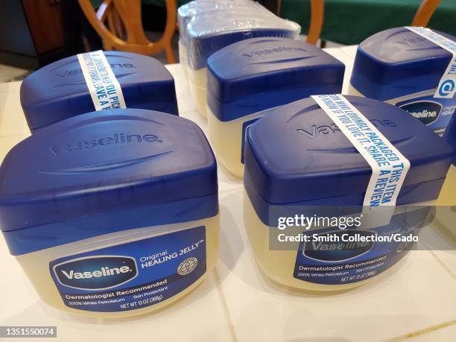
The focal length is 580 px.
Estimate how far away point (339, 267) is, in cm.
32.1
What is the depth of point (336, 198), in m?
0.299
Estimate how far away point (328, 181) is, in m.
0.291
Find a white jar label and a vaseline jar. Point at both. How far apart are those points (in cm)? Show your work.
White jar label: pixel (131, 272), depth ~ 30.4 cm
Vaseline jar: pixel (328, 182), depth ~ 29.2 cm
Gap across the image ~ 11.1 cm
Depth gap = 30.4 - 29.2 = 1.2 cm
Total distance = sqrt(gap across the image**2 + depth gap**2) = sqrt(11.1**2 + 1.2**2) = 11.2 cm
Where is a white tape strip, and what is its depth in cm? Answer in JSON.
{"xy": [371, 152], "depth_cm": 29.9}
